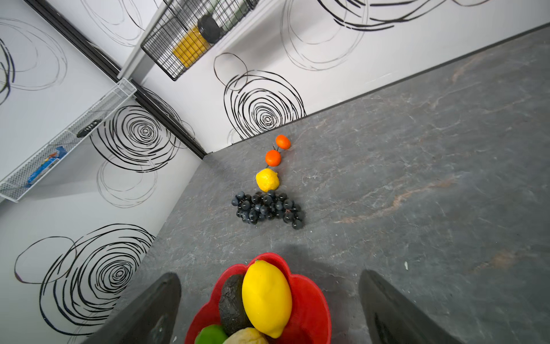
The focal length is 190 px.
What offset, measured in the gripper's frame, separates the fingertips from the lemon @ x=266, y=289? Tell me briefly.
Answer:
1 centimeter left, 16 centimeters down and 10 centimeters forward in the gripper frame.
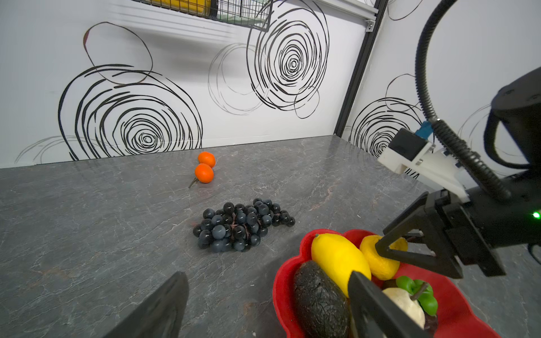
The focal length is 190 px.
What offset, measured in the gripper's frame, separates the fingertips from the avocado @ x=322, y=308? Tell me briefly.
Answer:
6 centimeters right, 12 centimeters down and 5 centimeters forward in the gripper frame.
